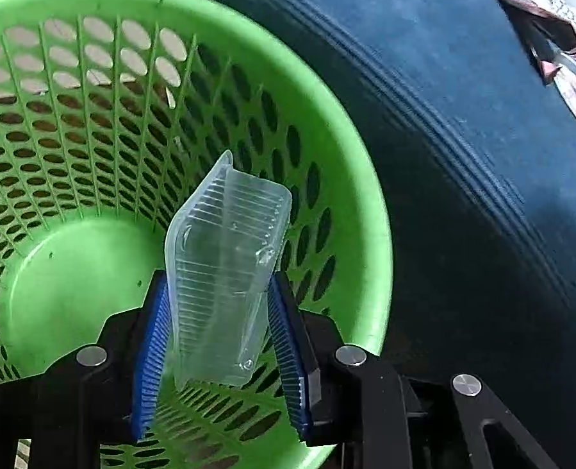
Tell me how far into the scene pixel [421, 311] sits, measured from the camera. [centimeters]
It's 22.1 centimeters away.

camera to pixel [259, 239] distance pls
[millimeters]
127 millimeters from the camera.

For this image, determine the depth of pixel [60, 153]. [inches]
That's 10.1 inches.

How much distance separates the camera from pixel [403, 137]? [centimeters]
I'd estimate 16.7 centimeters.

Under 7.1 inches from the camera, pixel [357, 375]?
Yes

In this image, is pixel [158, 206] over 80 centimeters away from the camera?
No

